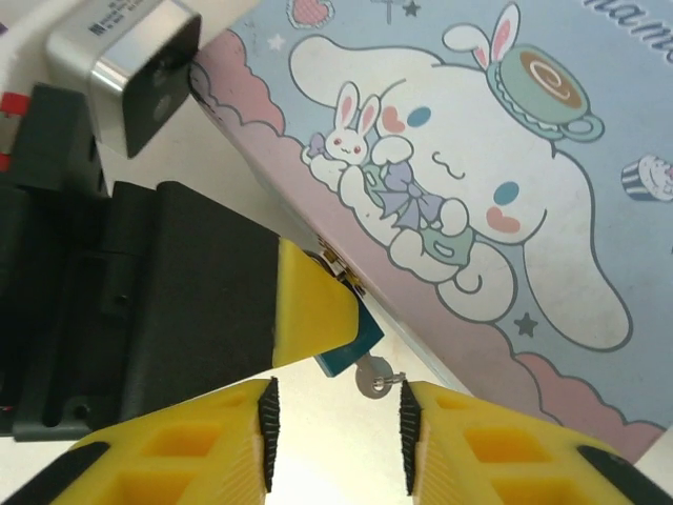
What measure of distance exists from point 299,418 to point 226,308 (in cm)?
11.9

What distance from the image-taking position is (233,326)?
0.100 m

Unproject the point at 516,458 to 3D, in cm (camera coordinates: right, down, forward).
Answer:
(3.2, 3.6, 7.1)

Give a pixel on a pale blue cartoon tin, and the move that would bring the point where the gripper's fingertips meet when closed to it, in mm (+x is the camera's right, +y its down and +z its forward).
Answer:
(494, 200), offset (46, -49, 26)

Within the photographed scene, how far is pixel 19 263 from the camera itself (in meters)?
0.071

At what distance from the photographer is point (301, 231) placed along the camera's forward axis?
0.214 m

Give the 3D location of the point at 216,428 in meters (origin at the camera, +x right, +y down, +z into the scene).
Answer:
(-0.020, 0.030, 0.070)

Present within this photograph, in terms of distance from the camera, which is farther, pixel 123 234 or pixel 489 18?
pixel 489 18

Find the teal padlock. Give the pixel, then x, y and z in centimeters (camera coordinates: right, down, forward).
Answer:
[365,332], at (1.1, 2.8, 14.2)

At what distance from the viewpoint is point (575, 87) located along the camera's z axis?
12.2 centimetres

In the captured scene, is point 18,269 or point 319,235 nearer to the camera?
point 18,269

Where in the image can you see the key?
[370,379]

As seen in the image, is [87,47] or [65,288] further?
[87,47]

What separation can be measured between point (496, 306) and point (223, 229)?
7.7 cm

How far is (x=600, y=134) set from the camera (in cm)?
11.8

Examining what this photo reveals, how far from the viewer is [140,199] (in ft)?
0.343

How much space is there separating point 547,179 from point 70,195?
0.120 meters

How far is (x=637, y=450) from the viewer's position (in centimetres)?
10.2

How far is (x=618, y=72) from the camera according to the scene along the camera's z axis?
12.1 centimetres

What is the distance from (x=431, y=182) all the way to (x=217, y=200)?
13.9 centimetres
